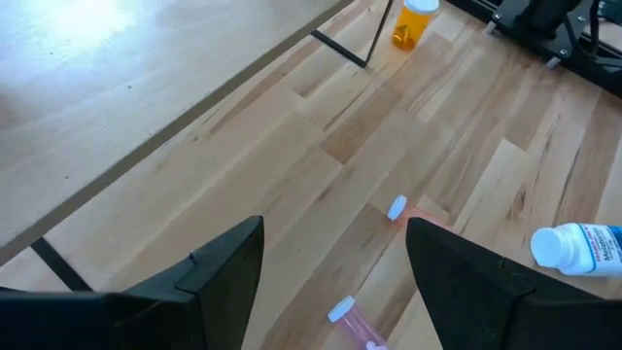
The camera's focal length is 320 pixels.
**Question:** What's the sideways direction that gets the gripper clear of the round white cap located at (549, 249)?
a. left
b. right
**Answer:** a.

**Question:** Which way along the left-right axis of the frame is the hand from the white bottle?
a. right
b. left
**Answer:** b.

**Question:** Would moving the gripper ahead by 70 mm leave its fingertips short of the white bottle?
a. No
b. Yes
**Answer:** b.

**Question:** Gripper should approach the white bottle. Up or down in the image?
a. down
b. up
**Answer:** a.

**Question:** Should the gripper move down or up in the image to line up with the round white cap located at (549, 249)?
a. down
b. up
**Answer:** a.

